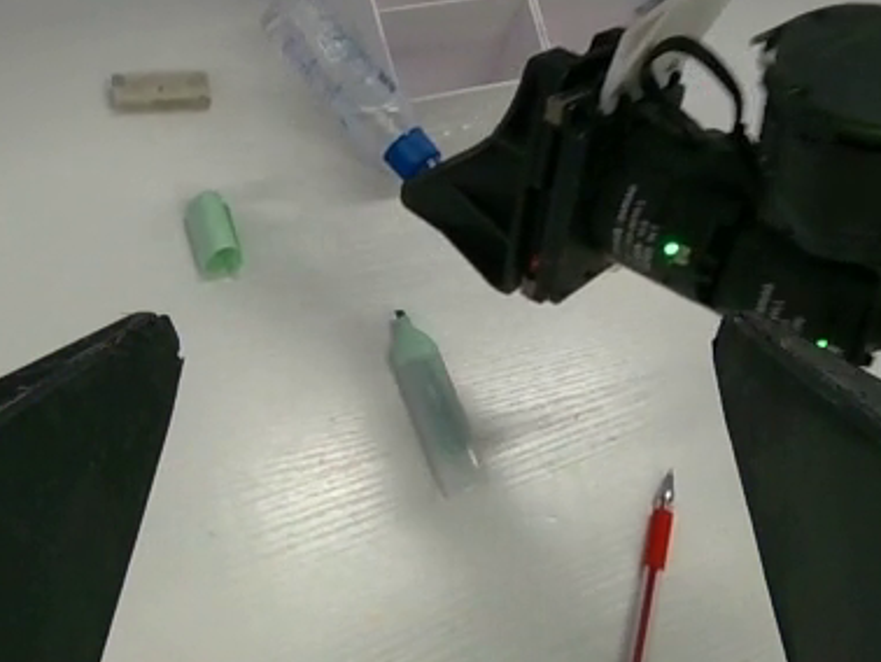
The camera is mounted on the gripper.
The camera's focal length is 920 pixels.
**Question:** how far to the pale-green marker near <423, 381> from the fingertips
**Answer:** 32.2 cm.

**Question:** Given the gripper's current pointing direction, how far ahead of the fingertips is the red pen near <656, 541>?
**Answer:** 8.1 cm.

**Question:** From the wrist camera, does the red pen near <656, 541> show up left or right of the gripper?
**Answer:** Right.

